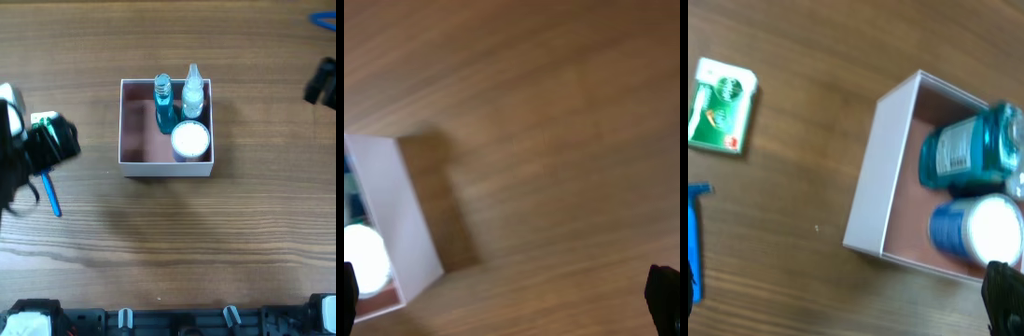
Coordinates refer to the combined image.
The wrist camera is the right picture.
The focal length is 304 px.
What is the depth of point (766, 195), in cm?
33.1
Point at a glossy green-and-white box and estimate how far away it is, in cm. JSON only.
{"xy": [718, 105], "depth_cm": 30.0}
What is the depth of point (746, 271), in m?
0.312
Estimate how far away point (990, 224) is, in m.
0.328
